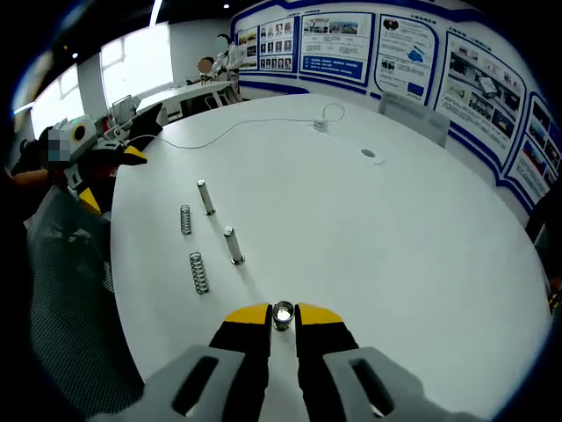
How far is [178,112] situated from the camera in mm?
3243

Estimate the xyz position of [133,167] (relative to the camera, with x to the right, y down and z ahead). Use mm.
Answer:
(-423, -139, 379)

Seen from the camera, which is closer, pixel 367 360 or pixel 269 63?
pixel 367 360

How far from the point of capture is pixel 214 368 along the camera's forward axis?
45 millimetres

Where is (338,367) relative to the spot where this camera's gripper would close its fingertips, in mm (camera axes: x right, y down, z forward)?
(14, -11, -80)

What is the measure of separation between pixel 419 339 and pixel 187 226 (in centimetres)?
35.0

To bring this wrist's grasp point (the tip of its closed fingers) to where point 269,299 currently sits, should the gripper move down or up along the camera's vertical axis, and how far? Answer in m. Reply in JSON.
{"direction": "down", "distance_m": 0.028}

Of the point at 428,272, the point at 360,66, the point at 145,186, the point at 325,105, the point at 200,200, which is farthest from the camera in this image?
the point at 360,66

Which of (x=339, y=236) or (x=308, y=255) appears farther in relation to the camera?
(x=339, y=236)

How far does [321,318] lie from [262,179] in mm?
279

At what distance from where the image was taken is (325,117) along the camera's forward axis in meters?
0.624

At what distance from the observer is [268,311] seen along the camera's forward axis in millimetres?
89

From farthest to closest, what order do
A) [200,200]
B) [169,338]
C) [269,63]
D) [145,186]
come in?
[269,63] → [145,186] → [200,200] → [169,338]

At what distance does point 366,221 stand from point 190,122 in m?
0.694

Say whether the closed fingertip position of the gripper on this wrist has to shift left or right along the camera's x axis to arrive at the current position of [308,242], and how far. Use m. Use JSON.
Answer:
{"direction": "right", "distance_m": 0.027}

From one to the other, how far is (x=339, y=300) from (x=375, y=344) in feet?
0.229

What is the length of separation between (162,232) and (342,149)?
1.431 feet

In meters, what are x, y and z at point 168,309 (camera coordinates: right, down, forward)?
(-0.136, 0.107, 0.165)

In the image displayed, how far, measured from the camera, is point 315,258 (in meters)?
0.225

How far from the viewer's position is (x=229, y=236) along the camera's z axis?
0.177 metres

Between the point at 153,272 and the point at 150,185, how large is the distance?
222 millimetres

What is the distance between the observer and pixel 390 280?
7.92 inches

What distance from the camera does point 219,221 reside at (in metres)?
0.259

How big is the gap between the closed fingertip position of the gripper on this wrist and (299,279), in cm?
8.1

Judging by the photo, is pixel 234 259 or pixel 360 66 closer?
pixel 234 259

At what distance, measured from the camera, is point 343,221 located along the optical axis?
0.268 metres

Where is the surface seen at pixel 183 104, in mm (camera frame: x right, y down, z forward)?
(-1764, -1957, 2421)
